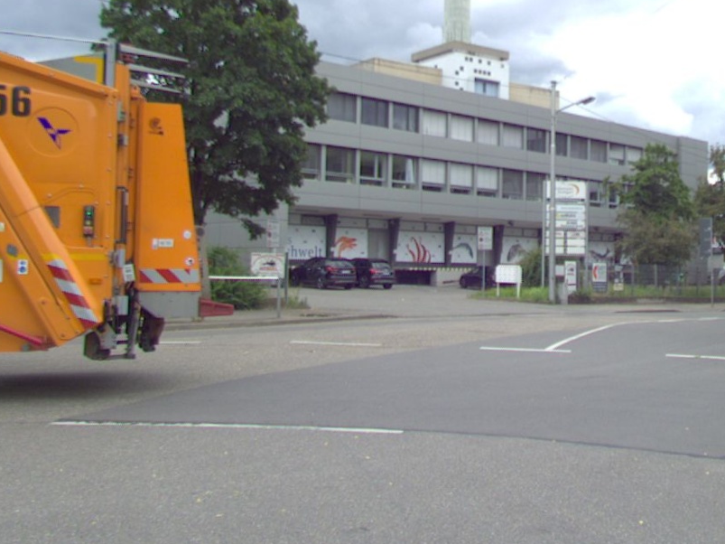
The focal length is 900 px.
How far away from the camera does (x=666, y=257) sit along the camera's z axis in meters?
46.0

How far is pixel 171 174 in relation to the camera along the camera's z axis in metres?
9.26

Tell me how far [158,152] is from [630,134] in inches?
2603

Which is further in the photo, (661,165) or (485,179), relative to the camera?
(485,179)

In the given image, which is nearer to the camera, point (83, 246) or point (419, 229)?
point (83, 246)

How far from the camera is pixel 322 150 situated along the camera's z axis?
2039 inches

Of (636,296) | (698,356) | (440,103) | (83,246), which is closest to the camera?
(83,246)

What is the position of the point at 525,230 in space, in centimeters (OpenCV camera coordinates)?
(1221, -299, 6649)

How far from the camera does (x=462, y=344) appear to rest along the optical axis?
15694mm

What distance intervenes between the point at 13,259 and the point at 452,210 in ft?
164

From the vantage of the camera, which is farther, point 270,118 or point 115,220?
point 270,118

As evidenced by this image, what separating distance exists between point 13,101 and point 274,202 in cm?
1940

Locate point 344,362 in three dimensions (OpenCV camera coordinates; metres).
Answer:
(-0.21, 1.20, 12.69)

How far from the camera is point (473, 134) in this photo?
59.4 meters

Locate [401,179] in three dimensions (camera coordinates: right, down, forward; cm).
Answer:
(258, -576, 5772)

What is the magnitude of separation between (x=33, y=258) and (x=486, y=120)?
5279 centimetres

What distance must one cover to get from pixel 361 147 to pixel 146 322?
44895 mm

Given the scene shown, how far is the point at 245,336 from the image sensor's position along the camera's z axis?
17322 millimetres

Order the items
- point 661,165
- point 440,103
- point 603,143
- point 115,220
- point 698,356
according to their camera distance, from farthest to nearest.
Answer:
point 603,143 > point 440,103 > point 661,165 > point 698,356 > point 115,220

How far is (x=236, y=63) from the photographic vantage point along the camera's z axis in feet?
80.3

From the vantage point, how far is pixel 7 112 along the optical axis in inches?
347

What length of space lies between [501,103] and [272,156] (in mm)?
37704

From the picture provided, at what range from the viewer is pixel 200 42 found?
79.8 feet
